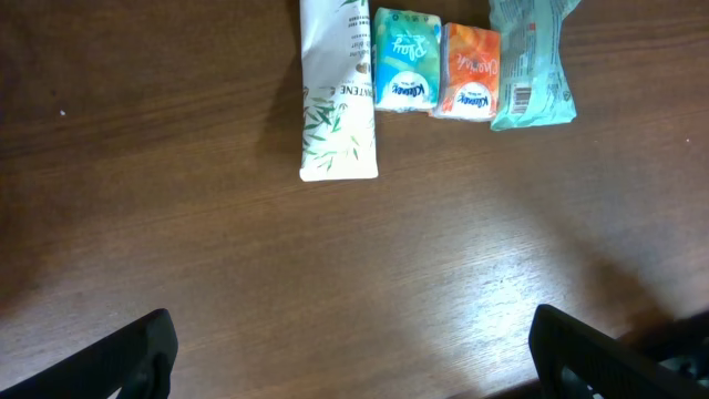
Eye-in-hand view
left or right from the gripper to the teal packet located at column 535, row 93 ... right
the orange carton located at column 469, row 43 offset left or right of the jaws (cm; use signs: + is right) ... +9.3
the teal packet located at column 535, row 93 depth along approach from the gripper tips (cm) ... 24.5
depth at the orange carton (cm) ... 29.3
fingers-to-orange carton vertical offset, gripper frame (cm; positive means up) ... +5.8
